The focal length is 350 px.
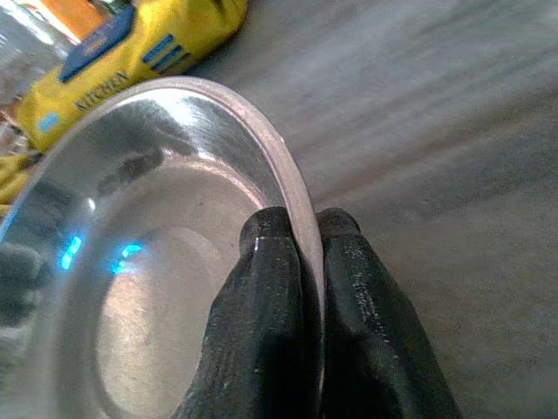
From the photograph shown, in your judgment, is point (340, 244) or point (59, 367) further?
point (59, 367)

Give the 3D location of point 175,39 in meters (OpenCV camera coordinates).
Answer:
(-0.077, -0.123, 0.260)

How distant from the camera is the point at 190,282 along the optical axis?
13.8cm

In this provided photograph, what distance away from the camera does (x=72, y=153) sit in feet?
0.49

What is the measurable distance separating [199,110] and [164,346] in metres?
0.09

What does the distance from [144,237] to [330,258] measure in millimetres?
117

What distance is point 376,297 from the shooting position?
63 mm

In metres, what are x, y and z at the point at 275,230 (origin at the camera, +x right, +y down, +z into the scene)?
(-0.001, 0.005, 0.081)

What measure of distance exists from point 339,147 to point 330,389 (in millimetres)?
88

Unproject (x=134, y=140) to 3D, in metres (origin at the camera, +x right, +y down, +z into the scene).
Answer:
(-0.062, -0.028, 0.150)

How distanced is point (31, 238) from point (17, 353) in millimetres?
50

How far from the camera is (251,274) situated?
6.7 cm

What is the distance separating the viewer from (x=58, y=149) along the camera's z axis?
0.15 metres

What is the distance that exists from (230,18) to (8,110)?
0.23m

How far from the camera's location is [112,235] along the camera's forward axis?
0.17 m

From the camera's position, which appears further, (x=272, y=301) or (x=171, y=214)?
(x=171, y=214)

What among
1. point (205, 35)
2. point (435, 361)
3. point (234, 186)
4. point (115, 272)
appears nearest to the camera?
point (435, 361)

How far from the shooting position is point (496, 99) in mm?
106

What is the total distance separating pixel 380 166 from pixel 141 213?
0.360 feet

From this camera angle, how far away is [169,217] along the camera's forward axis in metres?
0.16

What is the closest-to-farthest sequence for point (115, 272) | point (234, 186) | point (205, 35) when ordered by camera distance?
point (234, 186) < point (115, 272) < point (205, 35)

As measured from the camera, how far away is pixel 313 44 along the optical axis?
0.631 ft

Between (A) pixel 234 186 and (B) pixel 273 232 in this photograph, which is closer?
(B) pixel 273 232
